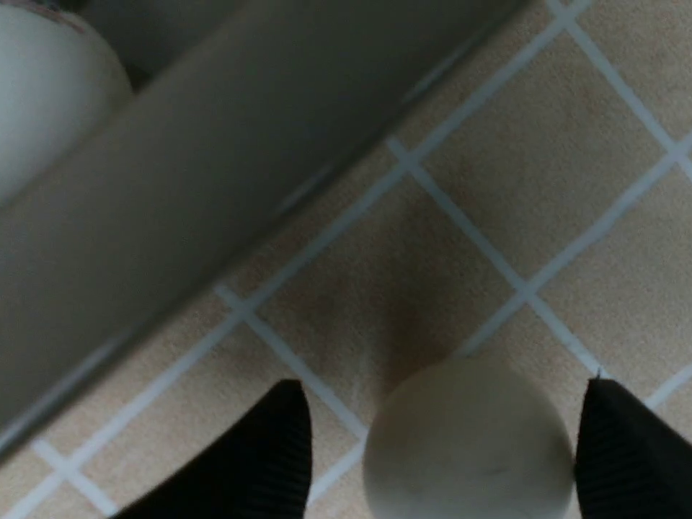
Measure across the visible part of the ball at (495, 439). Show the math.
True size ≈ 3.8 cm
Endpoints: (367, 439), (569, 439)
Size in the image = 569 - 367 = 202 px
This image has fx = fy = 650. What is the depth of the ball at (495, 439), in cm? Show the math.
Depth = focal length * true size / size in the image = 650 * 3.8 / 202 = 12.2 cm
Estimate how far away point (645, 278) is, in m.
0.147
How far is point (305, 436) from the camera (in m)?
0.110
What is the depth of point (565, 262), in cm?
14.4
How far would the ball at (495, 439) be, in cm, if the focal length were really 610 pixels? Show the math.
Depth = focal length * true size / size in the image = 610 * 3.8 / 202 = 11.5 cm
